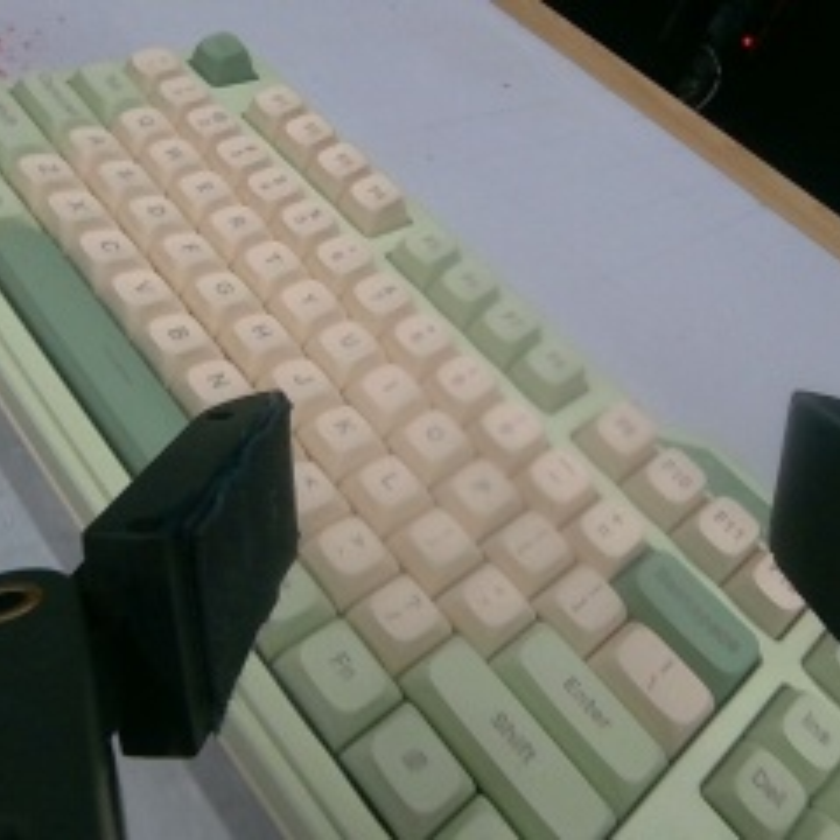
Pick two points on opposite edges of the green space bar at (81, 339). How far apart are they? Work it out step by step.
True size ~ 1.7 cm
Opposite edges: (53, 360), (111, 319)
Size in pixels = sqrt((111 - 53)**2 + (360 - 319)**2) = 71 px
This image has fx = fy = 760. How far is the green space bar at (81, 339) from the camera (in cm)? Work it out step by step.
Distance = focal length * true size / size in pixels = 760 * 1.7 / 71 = 18.2 cm
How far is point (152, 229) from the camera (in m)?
0.221
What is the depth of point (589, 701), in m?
0.165
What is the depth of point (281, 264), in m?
0.225
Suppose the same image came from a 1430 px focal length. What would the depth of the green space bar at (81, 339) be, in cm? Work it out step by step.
Distance = focal length * true size / size in pixels = 1430 * 1.7 / 71 = 34.2 cm
